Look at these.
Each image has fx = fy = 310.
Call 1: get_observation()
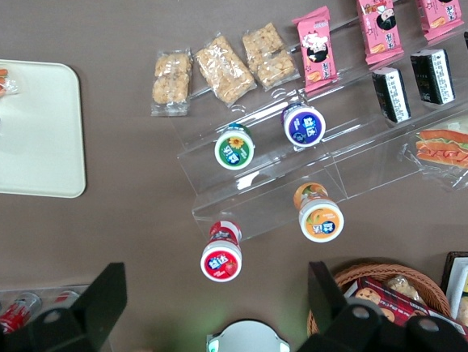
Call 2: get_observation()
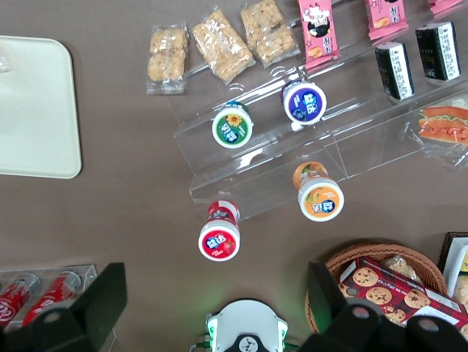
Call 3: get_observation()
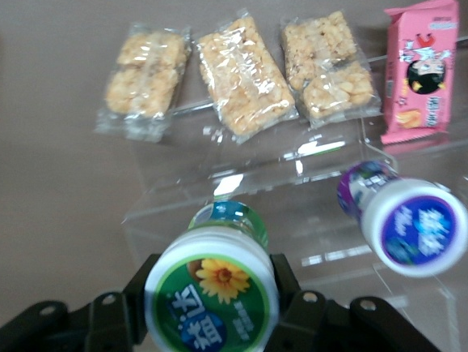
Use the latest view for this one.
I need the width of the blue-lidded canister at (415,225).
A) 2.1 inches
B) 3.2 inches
A
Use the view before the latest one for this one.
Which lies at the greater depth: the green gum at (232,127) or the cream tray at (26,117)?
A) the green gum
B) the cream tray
B
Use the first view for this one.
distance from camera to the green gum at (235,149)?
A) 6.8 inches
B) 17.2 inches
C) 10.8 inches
B
